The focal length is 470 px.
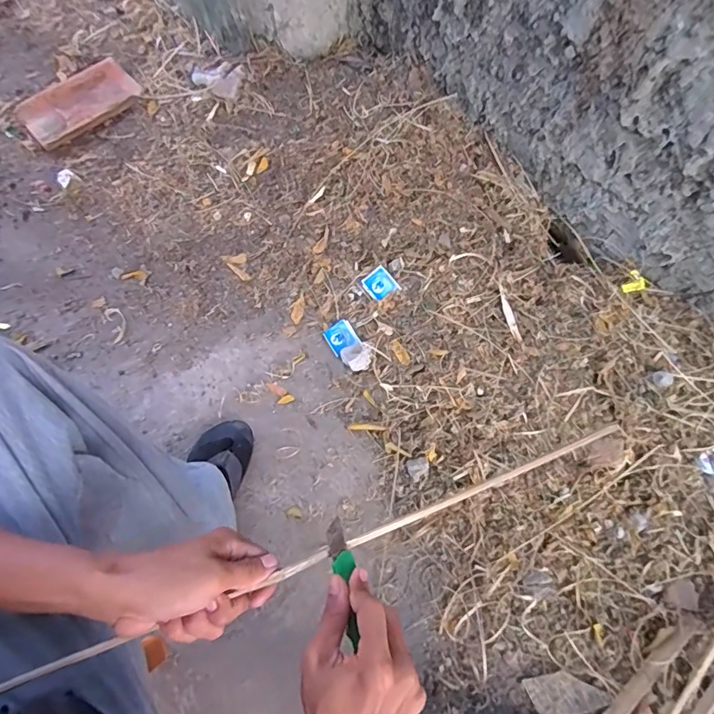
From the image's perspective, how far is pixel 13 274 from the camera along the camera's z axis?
3.378 feet

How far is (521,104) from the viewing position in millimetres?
945

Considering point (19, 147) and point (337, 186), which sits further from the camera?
point (19, 147)

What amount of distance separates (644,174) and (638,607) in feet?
2.358

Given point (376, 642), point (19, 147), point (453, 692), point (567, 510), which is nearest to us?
point (376, 642)

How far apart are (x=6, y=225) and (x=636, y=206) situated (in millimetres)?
1355

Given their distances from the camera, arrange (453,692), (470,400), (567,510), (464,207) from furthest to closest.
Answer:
(464,207) → (470,400) → (567,510) → (453,692)

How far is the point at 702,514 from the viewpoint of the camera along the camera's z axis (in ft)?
2.468

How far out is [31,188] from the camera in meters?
1.124

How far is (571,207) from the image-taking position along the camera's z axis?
0.990 meters

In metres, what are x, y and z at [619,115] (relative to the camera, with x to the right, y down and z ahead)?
(0.447, -0.412, 0.797)

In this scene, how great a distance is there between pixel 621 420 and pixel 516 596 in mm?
348

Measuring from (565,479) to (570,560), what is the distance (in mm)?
128

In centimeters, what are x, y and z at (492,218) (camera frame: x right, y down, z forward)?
(29.1, -29.9, 101.0)

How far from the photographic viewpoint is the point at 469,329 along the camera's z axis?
2.979ft

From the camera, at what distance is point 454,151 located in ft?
3.459

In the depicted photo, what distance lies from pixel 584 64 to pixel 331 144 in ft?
1.719

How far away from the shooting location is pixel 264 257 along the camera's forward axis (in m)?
1.019

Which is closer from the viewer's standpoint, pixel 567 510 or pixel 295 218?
pixel 567 510

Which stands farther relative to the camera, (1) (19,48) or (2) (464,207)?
(1) (19,48)

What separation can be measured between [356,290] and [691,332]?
2.113ft

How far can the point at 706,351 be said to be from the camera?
849mm

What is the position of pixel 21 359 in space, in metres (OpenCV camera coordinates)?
(-0.324, 0.002, 0.452)
